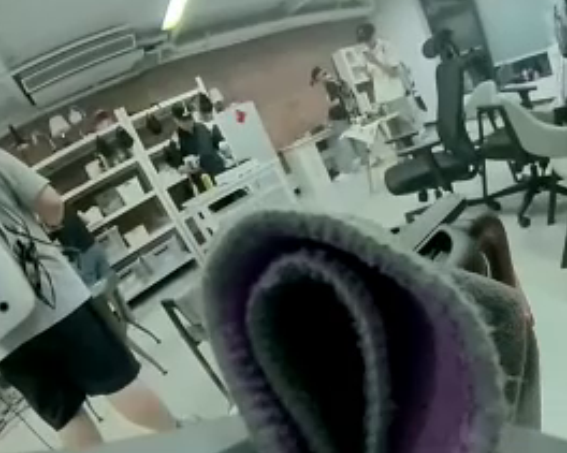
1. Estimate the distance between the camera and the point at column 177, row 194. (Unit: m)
3.94
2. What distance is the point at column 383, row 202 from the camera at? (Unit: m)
2.95
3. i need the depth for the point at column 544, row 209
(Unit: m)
1.51
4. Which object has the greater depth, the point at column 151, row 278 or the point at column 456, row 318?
point at column 151, row 278
